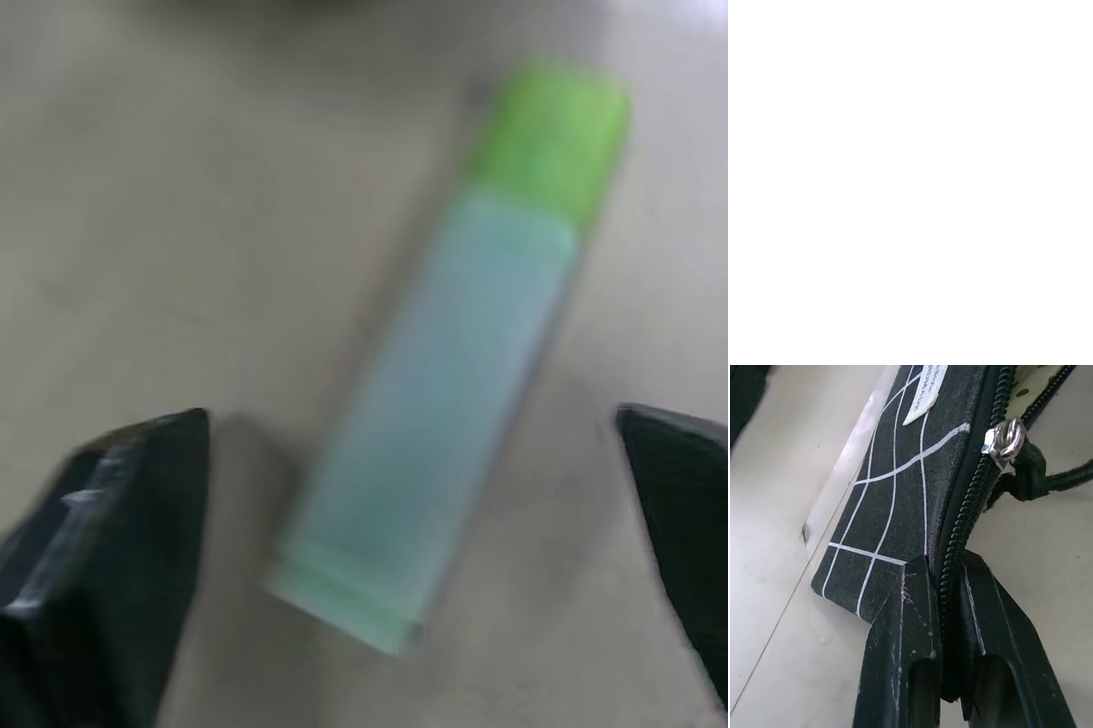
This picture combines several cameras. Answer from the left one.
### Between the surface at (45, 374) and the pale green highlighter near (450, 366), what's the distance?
7.4 centimetres

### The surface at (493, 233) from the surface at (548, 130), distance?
2.6 centimetres

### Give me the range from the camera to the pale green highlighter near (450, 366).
10.4 centimetres

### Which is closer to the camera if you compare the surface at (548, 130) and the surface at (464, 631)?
The surface at (464, 631)

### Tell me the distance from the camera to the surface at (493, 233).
11.4 centimetres

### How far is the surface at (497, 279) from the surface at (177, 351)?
6.0 centimetres

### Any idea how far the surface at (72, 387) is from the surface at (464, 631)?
8.0 centimetres

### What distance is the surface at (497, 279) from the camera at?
11.0 centimetres

